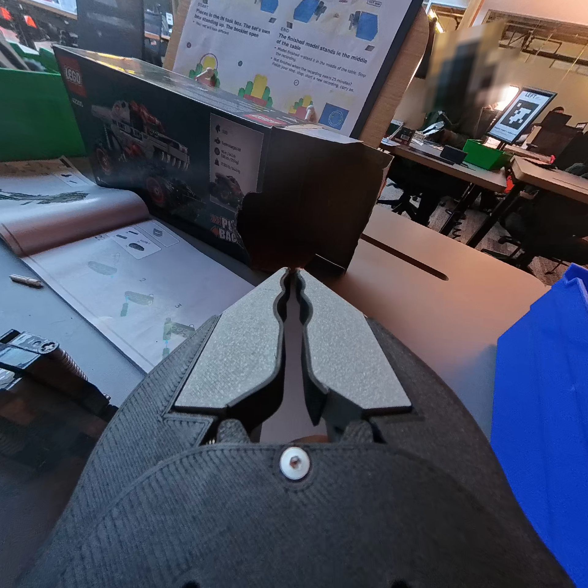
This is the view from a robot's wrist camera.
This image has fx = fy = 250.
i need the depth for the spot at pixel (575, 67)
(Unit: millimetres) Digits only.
4037

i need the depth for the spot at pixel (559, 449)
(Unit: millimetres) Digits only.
133

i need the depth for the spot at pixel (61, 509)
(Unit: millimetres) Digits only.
122

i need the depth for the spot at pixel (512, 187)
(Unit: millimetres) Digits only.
1519

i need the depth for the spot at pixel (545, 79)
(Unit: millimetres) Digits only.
4216

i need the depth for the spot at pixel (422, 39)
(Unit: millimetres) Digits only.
271

